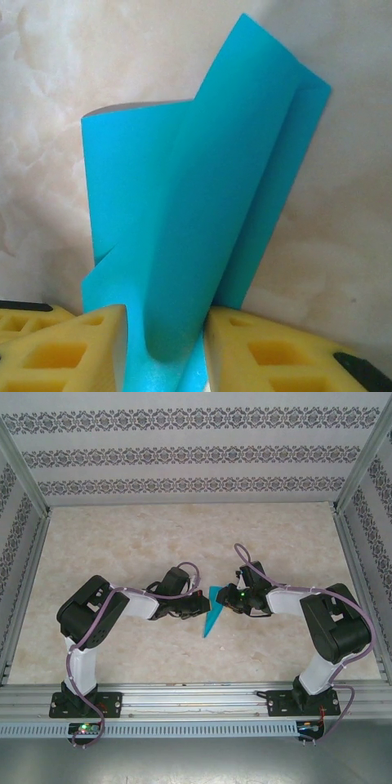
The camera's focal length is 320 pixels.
Q: How far do I need to slide sideways to line up with the paper @ 192,205?
A: right 0.5 centimetres
Q: Estimate the camera's range to the paper @ 192,205.
A: 7.9 centimetres
